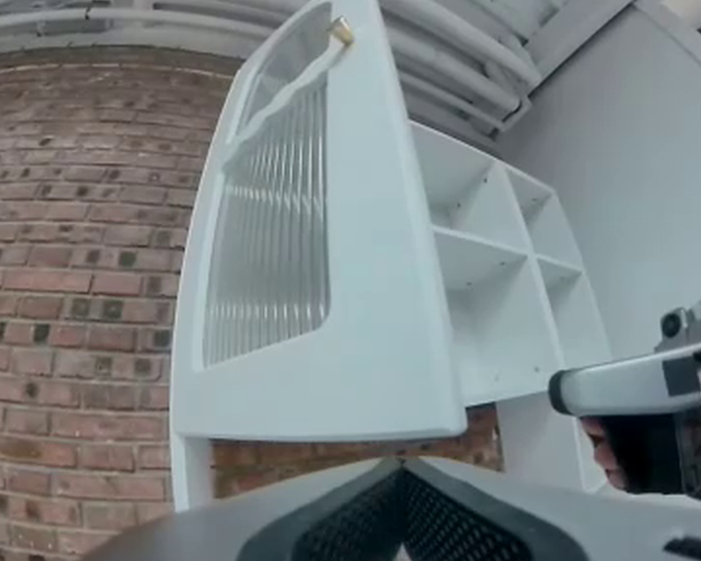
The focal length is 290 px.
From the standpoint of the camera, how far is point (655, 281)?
0.714m

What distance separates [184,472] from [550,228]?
111.7 centimetres

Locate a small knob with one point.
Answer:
(341,30)

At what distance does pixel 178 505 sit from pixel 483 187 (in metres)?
0.964

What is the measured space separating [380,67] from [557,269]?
773 mm

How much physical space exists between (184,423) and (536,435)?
0.708 meters

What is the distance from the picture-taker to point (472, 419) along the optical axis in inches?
29.14

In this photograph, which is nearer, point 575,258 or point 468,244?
point 468,244

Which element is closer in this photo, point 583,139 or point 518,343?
point 518,343

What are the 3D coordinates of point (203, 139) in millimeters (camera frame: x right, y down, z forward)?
(-437, -418, 821)

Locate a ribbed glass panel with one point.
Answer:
(267, 223)

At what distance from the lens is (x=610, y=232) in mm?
900

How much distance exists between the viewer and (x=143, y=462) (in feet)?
1.494

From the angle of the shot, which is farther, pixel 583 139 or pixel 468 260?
pixel 583 139

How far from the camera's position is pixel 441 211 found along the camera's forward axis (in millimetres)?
954

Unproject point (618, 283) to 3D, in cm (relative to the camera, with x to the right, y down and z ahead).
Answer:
(101.0, -1.9, 85.0)

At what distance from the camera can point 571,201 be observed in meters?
1.081

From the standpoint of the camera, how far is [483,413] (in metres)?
0.759

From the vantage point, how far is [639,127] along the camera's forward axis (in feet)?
2.578
